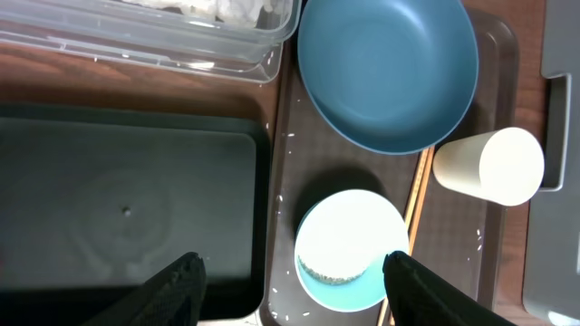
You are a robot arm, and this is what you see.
**Nudging the white cup @ (488, 164) so it sits nearer the image's vertical centre line means moving it which way, right or left?
(1) right
(2) left**
2

**Which border of the image, left or right, is nearer to the white cup @ (488, 164)?
(1) right
(2) left**
1

**To reach the black tray @ (133, 188) from the image centre, should the gripper move away from or towards the image's left edge?
(1) towards
(2) away from**
1

